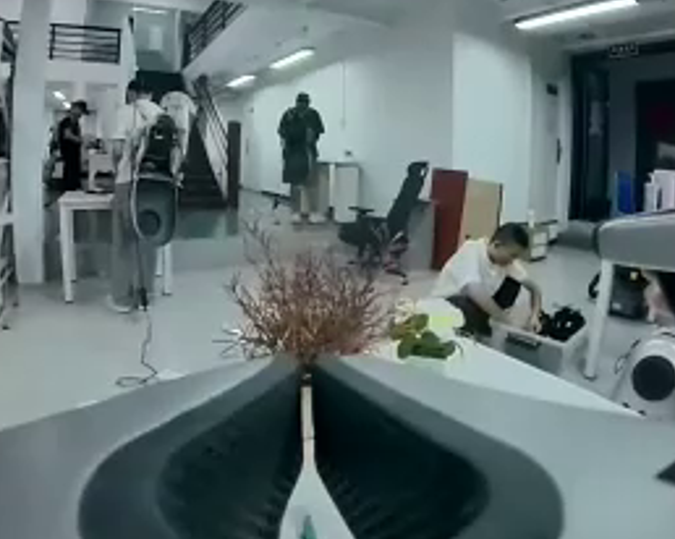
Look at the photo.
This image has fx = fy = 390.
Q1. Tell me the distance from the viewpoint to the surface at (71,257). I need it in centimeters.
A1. about 257.4 centimeters

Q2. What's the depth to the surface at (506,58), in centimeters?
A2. about 375.9 centimeters

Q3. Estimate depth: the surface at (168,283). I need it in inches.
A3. about 113.3 inches

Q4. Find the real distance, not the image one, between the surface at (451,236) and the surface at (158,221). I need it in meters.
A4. about 2.607 meters

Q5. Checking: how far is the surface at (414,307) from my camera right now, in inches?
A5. about 23.4 inches

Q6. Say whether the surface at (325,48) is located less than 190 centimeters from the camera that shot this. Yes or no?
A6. no

